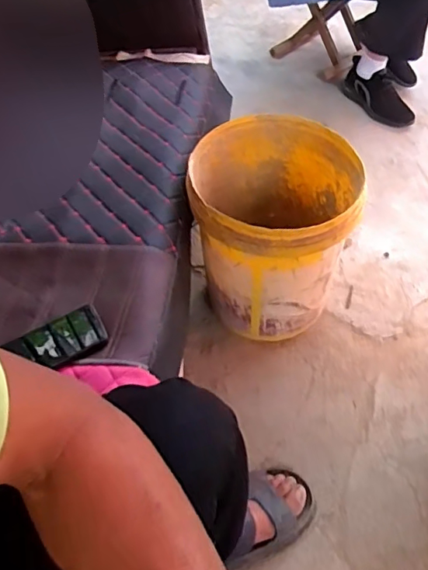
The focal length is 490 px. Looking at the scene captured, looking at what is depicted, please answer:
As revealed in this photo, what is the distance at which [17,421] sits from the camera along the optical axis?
344 mm

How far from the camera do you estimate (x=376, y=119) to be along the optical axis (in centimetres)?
148.1

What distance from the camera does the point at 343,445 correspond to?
2.996ft

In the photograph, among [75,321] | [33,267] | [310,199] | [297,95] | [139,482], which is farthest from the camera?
[297,95]

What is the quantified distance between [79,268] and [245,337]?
0.400m

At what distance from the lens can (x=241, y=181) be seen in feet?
3.460

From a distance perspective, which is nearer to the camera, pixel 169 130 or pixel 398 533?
pixel 398 533

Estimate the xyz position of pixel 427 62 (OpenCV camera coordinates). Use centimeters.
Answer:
(79.4, -82.8, 167.5)

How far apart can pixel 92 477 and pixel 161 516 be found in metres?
0.051

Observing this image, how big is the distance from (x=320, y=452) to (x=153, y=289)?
1.439 ft

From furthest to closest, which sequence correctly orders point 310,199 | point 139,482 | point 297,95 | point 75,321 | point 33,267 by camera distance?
point 297,95
point 310,199
point 33,267
point 75,321
point 139,482

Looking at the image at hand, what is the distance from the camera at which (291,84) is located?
1.572 meters

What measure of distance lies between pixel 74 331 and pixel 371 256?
73.0cm

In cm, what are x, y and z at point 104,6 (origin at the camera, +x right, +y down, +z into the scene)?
(-25.4, -64.9, 111.3)

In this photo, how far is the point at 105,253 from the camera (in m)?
0.782

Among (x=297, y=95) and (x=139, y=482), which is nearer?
(x=139, y=482)

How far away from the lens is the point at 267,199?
107.3 cm

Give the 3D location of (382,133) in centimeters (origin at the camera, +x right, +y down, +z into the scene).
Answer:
(52.2, -47.0, 143.5)

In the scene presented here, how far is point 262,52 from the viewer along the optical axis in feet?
5.590

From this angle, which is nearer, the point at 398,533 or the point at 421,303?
the point at 398,533

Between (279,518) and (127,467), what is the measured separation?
54.6 cm

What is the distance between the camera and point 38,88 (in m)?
1.362

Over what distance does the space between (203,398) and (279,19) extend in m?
1.860
